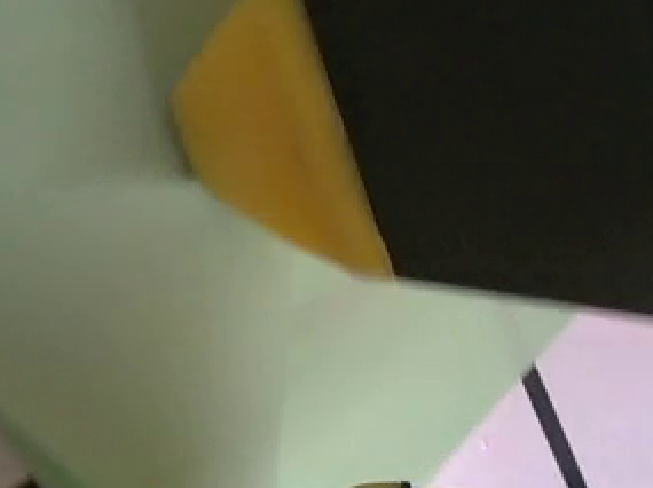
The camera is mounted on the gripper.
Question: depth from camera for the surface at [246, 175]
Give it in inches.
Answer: 4.3 in

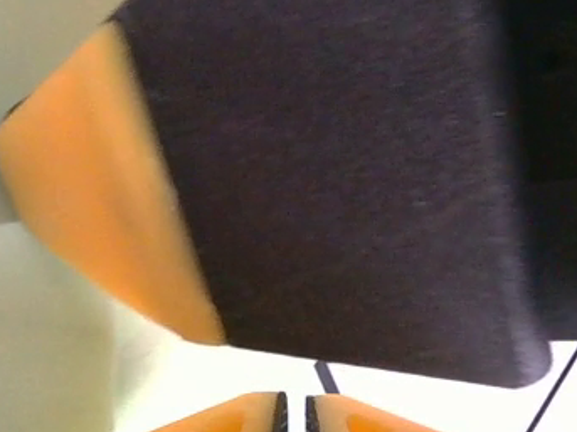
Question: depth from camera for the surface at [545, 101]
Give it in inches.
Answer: 2.4 in

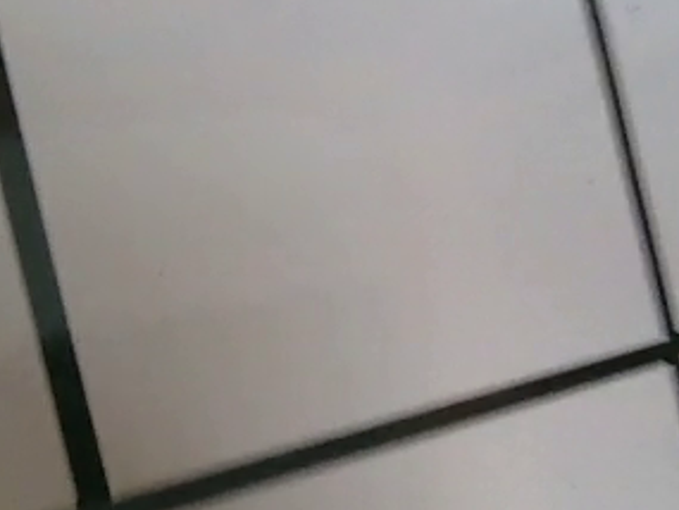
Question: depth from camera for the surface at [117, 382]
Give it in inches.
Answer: 4.4 in

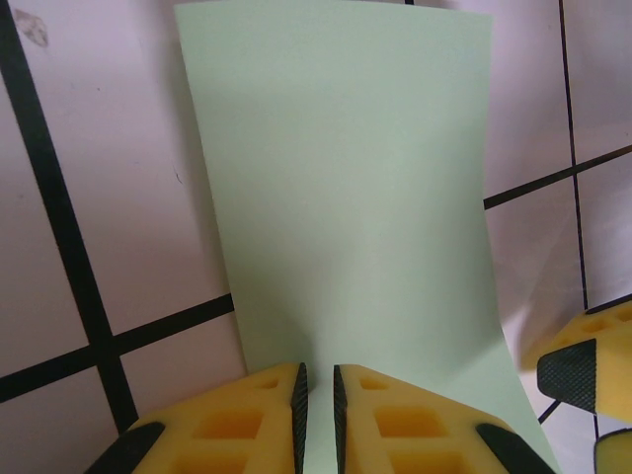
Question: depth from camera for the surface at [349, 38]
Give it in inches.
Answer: 3.9 in

